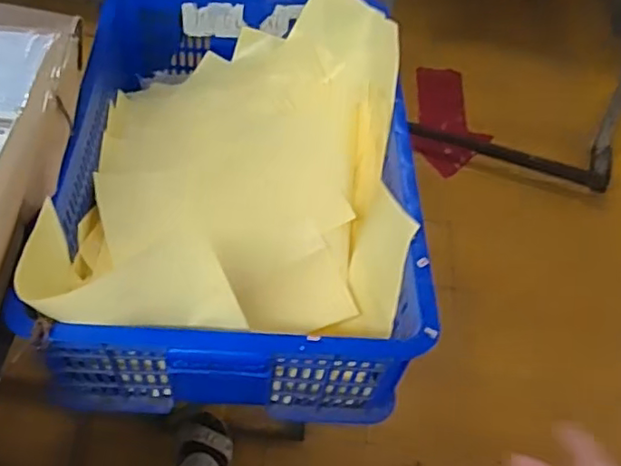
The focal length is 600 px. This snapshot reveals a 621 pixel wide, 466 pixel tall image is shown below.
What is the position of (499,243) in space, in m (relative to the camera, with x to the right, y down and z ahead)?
(0.469, 0.028, 1.598)

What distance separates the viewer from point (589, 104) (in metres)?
1.984

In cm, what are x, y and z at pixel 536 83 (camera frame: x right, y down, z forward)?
(70.4, -47.1, 203.1)

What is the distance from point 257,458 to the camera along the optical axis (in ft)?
3.750

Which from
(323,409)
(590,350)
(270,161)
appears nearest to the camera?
(323,409)

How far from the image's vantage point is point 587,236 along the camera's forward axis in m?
1.639

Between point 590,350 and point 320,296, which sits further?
point 590,350

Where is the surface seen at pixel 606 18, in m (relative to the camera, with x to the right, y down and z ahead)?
(0.844, -0.619, 1.886)

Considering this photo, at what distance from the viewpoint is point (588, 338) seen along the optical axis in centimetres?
140.0

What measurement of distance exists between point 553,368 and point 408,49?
1072 millimetres

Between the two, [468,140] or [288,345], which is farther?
[468,140]

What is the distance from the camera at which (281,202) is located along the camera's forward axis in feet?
2.689

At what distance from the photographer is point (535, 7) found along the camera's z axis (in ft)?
6.401

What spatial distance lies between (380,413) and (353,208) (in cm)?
26.4

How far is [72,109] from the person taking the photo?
665 mm

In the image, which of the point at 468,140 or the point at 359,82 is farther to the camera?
the point at 468,140

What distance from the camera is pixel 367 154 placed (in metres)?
0.840

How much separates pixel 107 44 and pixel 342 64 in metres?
0.338

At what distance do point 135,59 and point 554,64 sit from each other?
1486mm

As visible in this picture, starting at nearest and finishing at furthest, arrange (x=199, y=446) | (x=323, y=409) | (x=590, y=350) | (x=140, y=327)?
(x=140, y=327) < (x=323, y=409) < (x=199, y=446) < (x=590, y=350)

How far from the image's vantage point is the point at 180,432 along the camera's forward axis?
1083 mm

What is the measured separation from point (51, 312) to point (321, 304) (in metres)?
0.328

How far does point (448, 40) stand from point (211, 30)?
4.224 ft
